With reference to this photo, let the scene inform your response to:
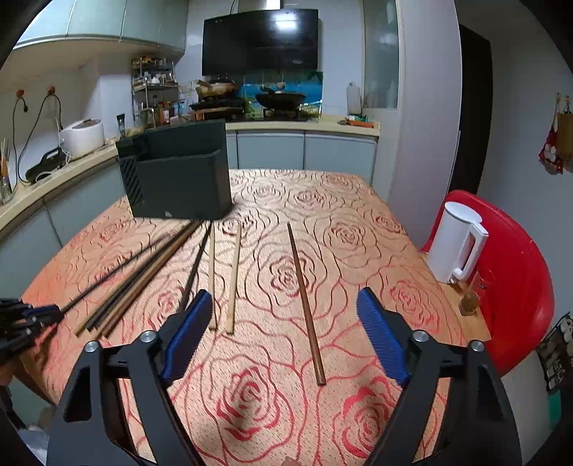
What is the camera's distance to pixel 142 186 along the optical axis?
339mm

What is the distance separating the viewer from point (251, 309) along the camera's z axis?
0.695ft

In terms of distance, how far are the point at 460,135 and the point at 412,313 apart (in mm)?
996

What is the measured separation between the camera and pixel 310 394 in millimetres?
138

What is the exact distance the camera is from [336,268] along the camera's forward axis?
26.6cm

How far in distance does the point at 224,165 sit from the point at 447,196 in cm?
75.9

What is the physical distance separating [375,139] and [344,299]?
1.06m

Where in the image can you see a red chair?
(516, 272)

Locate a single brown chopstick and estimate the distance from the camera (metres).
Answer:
(306, 308), 0.214 metres

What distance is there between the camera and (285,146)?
1101mm

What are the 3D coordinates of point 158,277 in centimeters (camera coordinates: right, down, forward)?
(-16.0, 5.4, 24.3)

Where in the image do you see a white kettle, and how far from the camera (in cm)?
(458, 240), 47.7 cm

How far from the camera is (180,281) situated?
0.788 feet

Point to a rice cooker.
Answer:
[82, 136]

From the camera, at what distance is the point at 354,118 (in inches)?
51.56

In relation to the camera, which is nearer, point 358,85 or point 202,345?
point 202,345

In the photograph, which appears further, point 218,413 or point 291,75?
point 291,75

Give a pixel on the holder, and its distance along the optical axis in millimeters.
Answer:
(179, 179), 324 millimeters

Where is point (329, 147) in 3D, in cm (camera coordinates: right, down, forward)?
(23.3, -45.7, 107.3)

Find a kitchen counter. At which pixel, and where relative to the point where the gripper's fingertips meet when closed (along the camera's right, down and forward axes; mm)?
[304, 125], offset (103, -596, 900)

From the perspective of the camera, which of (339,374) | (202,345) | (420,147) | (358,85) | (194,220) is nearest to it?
(339,374)

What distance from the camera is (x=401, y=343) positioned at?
2.60 inches

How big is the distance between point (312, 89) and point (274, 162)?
2.462 feet
